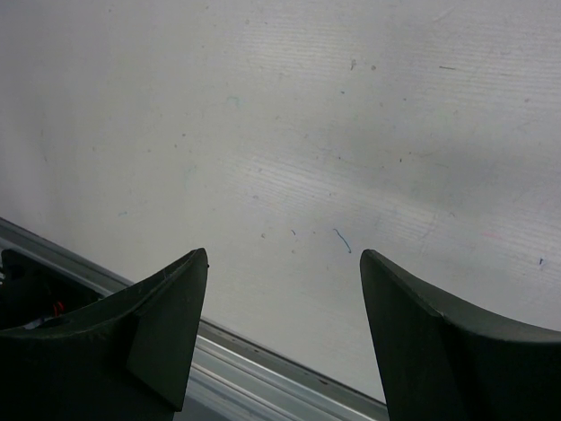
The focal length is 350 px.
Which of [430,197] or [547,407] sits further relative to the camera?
[430,197]

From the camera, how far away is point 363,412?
31.6 cm

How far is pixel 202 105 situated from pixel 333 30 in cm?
13.3

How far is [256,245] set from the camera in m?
0.330

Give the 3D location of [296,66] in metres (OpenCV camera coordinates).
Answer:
(0.013, -0.112, 0.275)

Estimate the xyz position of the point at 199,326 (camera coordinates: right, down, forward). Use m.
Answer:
(-0.089, 0.128, 0.390)

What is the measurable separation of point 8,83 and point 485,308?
0.580 metres

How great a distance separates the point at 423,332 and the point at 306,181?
21.8cm

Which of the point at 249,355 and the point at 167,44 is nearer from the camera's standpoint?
the point at 167,44

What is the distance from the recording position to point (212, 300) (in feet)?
1.222

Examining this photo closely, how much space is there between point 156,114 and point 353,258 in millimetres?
234

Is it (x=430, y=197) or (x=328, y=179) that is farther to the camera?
(x=328, y=179)

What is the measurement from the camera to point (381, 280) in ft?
0.385

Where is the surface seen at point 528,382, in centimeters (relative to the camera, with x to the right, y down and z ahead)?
(3.7, 2.5, 5.1)

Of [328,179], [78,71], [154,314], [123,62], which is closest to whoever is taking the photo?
[154,314]

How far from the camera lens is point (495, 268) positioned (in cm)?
24.1

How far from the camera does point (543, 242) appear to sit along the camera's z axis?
22.5 cm

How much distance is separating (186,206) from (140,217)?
7.0cm

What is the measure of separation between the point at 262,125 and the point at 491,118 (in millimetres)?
169

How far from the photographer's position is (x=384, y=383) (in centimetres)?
11.3

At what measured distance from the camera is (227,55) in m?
0.300

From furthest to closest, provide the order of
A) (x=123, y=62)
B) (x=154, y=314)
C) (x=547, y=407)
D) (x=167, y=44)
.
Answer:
(x=123, y=62)
(x=167, y=44)
(x=154, y=314)
(x=547, y=407)

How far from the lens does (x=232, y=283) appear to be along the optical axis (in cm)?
35.5
